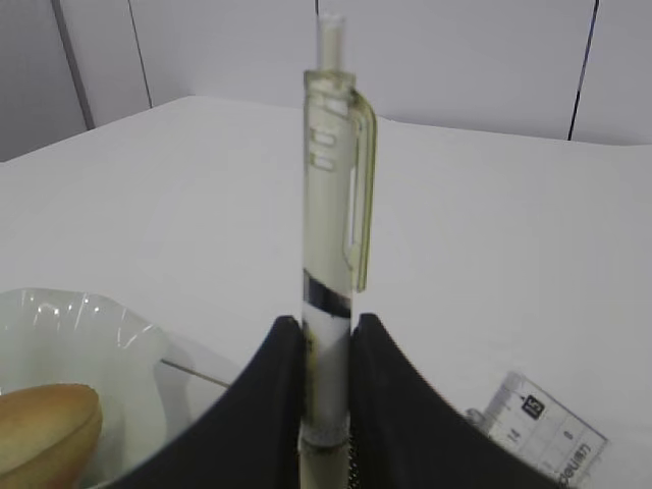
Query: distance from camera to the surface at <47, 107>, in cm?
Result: 108.9 cm
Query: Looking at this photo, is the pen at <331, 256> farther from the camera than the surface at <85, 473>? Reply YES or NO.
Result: NO
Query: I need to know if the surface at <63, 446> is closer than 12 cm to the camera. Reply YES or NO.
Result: NO
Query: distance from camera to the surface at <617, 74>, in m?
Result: 0.650 m
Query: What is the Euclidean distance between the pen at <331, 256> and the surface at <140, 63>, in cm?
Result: 106.5 cm
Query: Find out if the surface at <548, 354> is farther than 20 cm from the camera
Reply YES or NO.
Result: YES
